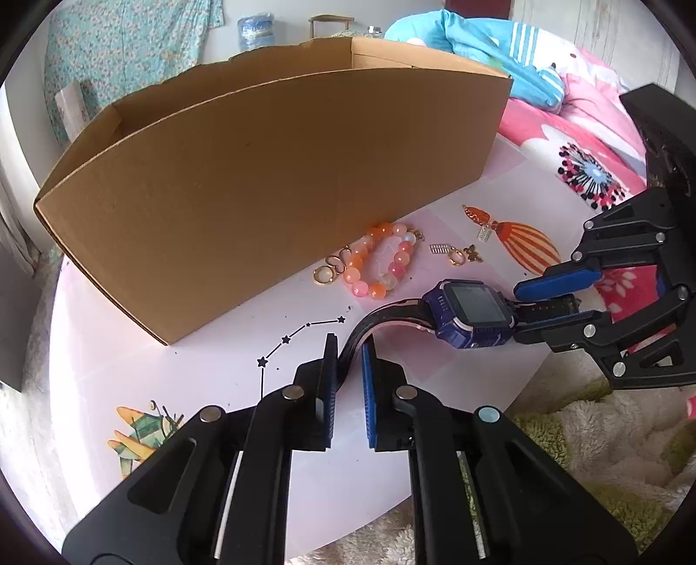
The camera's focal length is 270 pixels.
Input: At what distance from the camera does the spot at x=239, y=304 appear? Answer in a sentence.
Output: From the viewpoint of this photo, the spot at x=239, y=304 is 147 mm away.
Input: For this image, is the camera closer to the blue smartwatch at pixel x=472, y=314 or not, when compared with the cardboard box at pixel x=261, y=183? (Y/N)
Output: N.
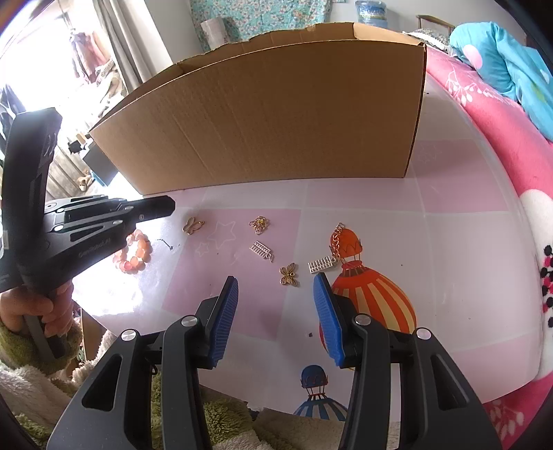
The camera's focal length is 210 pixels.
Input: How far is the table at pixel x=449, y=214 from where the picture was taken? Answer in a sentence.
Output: The distance from the camera to the table at pixel x=449, y=214 is 124 mm.
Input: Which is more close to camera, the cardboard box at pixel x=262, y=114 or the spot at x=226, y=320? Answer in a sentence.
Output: Checking the cardboard box at pixel x=262, y=114 against the spot at x=226, y=320, the one with less depth is the spot at x=226, y=320.
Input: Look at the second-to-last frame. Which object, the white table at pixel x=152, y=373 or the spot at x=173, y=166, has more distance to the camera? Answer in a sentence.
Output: Of the white table at pixel x=152, y=373 and the spot at x=173, y=166, the one sitting further away is the white table at pixel x=152, y=373.
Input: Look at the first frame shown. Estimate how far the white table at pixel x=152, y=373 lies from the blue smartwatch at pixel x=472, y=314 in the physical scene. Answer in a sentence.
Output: The actual distance between the blue smartwatch at pixel x=472, y=314 and the white table at pixel x=152, y=373 is close to 183 mm.
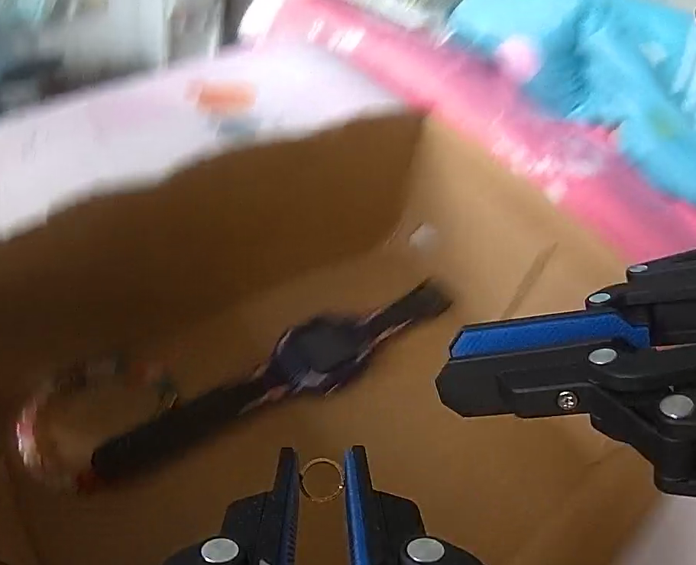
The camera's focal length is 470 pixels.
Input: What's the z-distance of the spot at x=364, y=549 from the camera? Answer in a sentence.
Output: The spot at x=364, y=549 appears at a camera distance of 76 mm.
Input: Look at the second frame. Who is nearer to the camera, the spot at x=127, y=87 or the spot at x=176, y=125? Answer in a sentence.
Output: Of the spot at x=127, y=87 and the spot at x=176, y=125, the lower depth value goes to the spot at x=176, y=125.
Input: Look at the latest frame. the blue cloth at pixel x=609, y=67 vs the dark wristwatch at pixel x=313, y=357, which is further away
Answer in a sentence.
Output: When the blue cloth at pixel x=609, y=67 and the dark wristwatch at pixel x=313, y=357 are compared by camera distance, the farther is the blue cloth.
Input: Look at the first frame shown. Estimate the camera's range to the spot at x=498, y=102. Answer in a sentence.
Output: The distance from the camera to the spot at x=498, y=102 is 155 mm.
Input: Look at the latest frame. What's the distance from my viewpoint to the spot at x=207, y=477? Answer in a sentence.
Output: The range from the camera to the spot at x=207, y=477 is 205 mm.
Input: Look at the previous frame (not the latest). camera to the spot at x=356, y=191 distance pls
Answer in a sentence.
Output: The camera's distance to the spot at x=356, y=191 comes out to 158 mm.
